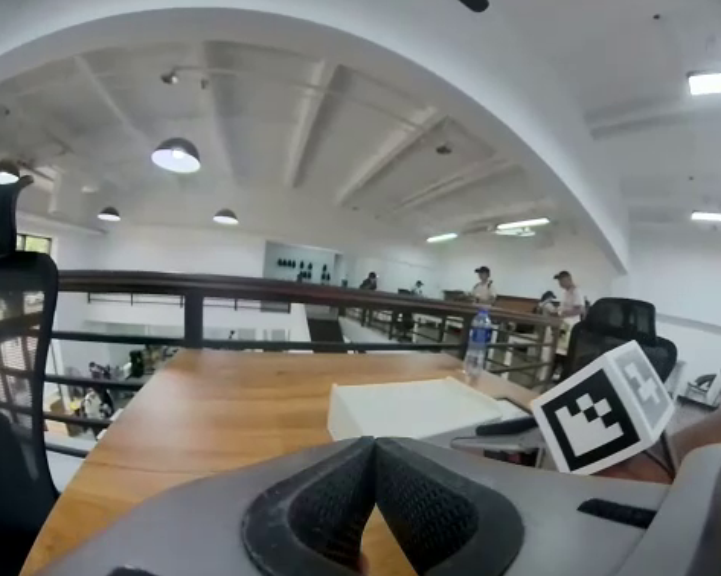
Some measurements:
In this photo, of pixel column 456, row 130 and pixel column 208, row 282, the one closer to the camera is pixel column 208, row 282.
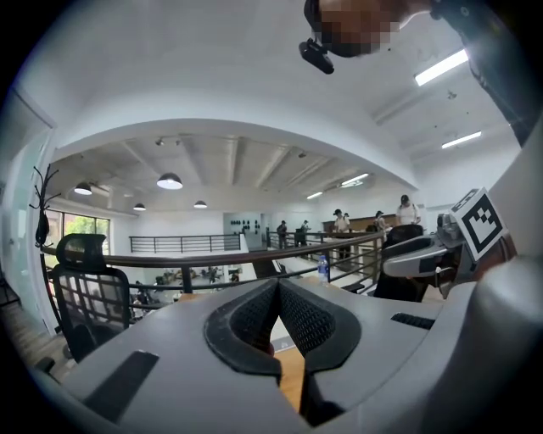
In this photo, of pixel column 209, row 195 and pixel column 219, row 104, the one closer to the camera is pixel column 219, row 104.
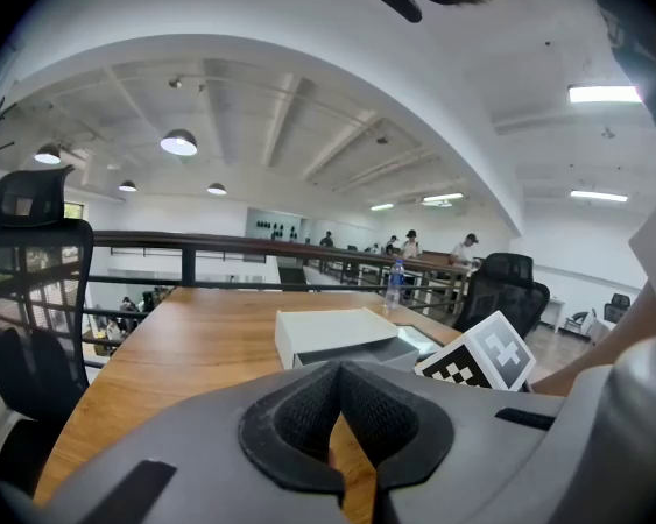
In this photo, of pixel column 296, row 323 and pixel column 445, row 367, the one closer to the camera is pixel column 445, row 367.
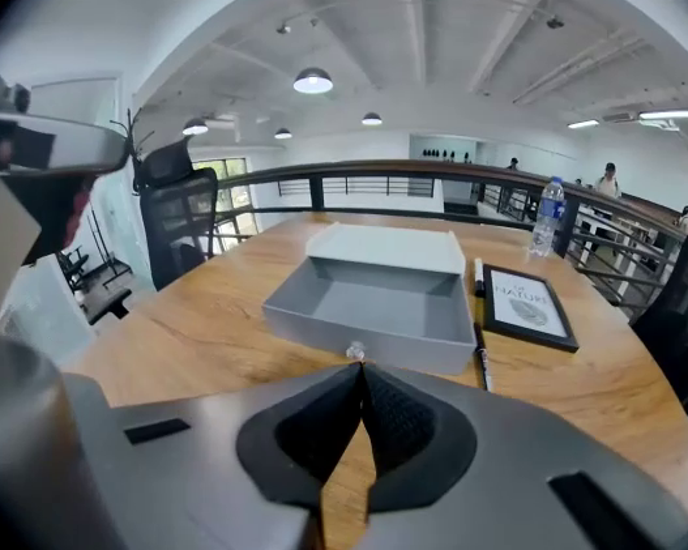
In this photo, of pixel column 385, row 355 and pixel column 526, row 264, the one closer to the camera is pixel column 385, row 355.
